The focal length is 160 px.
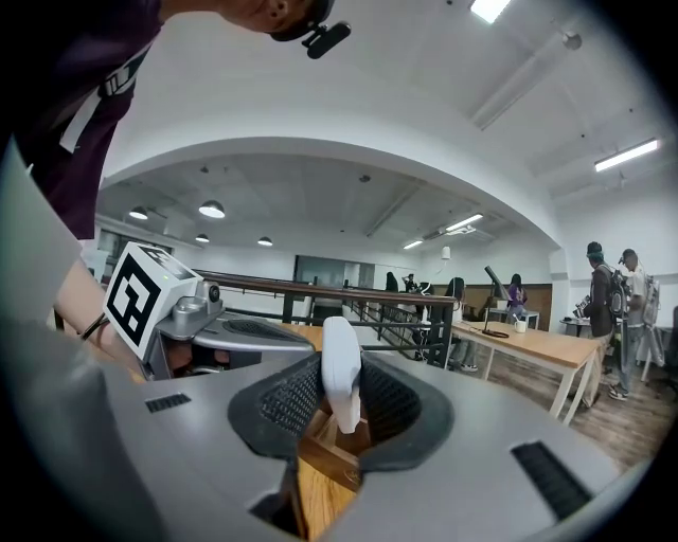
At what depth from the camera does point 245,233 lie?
5.806m

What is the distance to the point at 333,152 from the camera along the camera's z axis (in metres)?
1.256

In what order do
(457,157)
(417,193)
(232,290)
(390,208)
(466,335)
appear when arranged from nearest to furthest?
(466,335), (457,157), (417,193), (390,208), (232,290)

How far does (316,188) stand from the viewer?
391.2 centimetres

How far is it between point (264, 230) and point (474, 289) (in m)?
8.126

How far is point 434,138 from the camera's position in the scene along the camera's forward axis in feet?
4.292

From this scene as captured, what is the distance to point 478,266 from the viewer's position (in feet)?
14.552

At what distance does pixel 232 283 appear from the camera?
1014mm

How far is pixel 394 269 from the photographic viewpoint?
22.748ft

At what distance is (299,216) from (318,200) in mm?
1289

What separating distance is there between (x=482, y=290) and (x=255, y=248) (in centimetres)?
839.1

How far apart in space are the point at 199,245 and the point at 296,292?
6.919 metres

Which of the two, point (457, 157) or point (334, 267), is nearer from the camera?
point (457, 157)

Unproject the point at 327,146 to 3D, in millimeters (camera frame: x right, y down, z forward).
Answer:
(-126, -1087, 1184)

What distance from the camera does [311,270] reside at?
6.515 meters

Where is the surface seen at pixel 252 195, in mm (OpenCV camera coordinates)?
(-2618, -2217, 4055)

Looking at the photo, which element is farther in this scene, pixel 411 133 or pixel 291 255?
pixel 291 255

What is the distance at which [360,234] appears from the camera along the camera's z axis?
6660 millimetres

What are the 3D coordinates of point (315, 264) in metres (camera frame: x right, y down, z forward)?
(-1.121, -0.286, 6.527)

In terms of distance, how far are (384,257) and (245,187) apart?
18.845 feet

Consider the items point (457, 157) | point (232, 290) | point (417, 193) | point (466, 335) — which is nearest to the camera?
point (466, 335)

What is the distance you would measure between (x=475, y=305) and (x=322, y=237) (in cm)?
620.0
